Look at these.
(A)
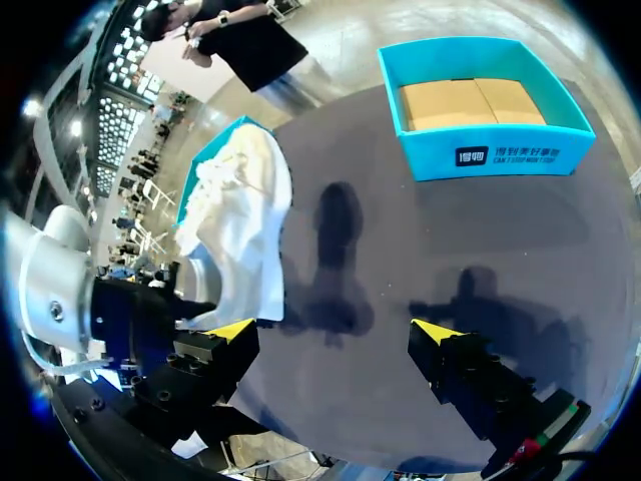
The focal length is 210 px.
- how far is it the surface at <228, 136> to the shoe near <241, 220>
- ~22.6 in
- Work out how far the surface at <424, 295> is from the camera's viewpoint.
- ~13.0 in
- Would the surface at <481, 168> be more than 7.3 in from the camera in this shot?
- yep
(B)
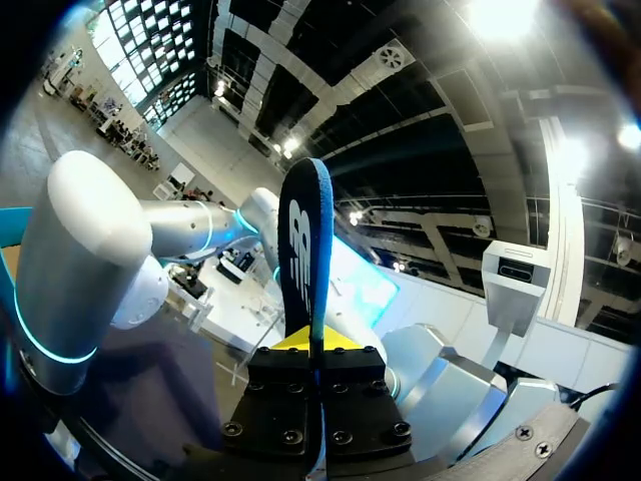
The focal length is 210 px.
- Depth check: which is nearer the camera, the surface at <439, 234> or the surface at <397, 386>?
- the surface at <397, 386>
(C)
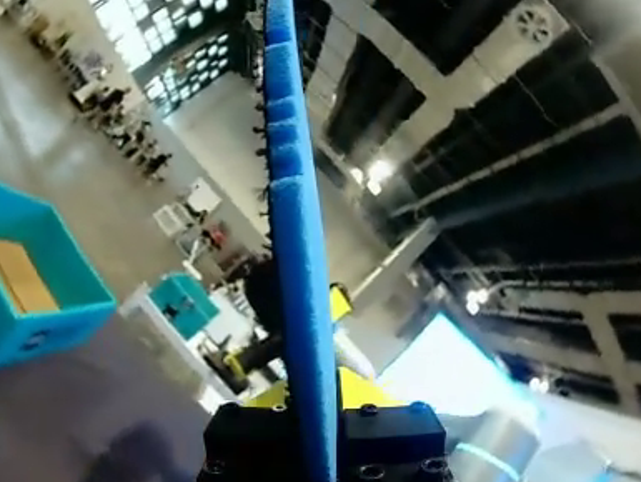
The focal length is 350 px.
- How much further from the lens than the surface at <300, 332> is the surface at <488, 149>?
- ~211.2 in
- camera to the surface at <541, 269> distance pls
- ~227.9 in
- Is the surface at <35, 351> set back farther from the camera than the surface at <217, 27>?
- nope
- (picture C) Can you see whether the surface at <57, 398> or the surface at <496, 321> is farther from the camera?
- the surface at <496, 321>
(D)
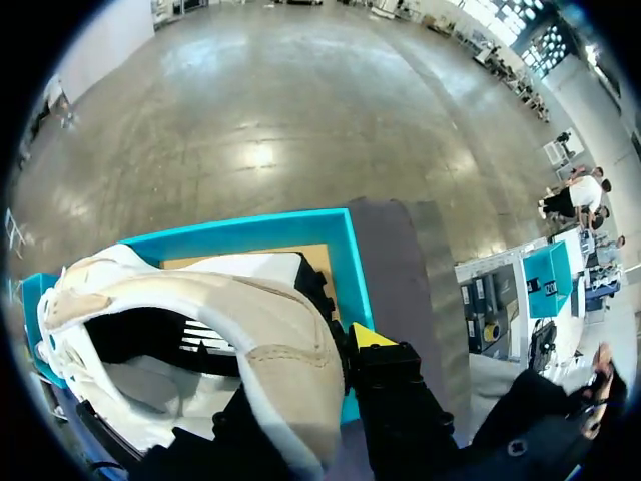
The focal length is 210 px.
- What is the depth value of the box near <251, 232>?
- ~11.4 in
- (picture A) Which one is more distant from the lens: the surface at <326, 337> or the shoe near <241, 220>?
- the surface at <326, 337>
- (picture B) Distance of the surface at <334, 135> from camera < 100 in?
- nope
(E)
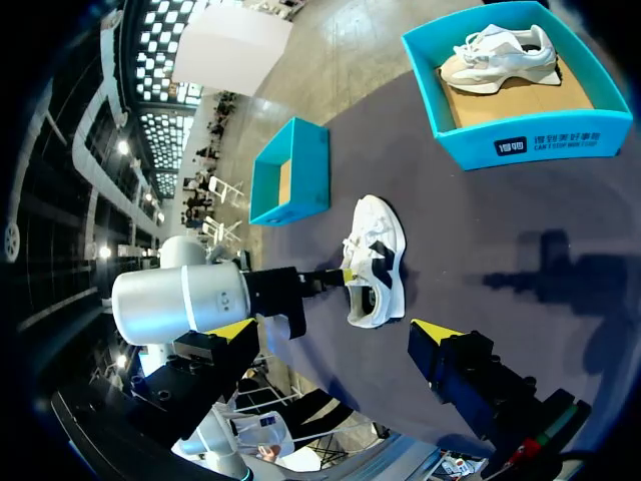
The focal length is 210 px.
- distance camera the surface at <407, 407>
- ~15.4 in
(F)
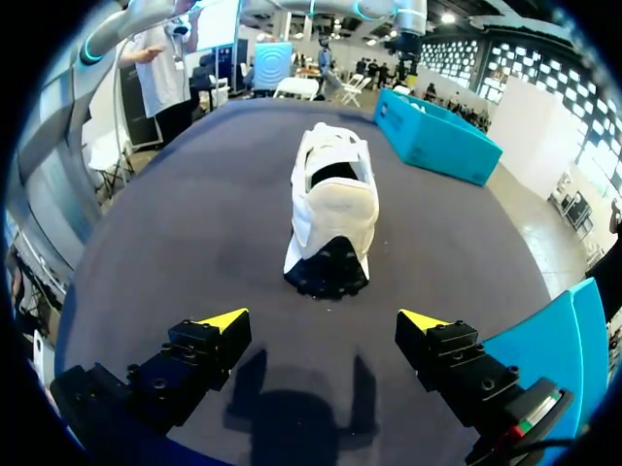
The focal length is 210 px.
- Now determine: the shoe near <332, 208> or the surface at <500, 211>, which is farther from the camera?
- the surface at <500, 211>
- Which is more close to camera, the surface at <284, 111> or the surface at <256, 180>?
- the surface at <256, 180>
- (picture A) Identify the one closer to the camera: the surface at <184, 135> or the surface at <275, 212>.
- the surface at <275, 212>
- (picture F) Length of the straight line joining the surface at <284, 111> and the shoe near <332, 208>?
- ~26.2 in
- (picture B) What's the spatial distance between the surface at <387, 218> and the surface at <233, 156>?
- ~238.0 in
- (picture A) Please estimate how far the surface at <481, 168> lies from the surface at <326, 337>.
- ~17.3 in
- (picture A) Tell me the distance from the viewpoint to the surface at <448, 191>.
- ~13.3 in
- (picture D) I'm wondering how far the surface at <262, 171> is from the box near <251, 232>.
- ~44.0 in
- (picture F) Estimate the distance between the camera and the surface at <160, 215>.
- ~9.8 in
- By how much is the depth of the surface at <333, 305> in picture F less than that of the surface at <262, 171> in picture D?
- 41.0 in
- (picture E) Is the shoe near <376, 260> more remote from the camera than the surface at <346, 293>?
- nope
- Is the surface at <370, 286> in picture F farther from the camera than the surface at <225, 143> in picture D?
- nope
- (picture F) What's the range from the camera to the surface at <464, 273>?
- ~9.9 in
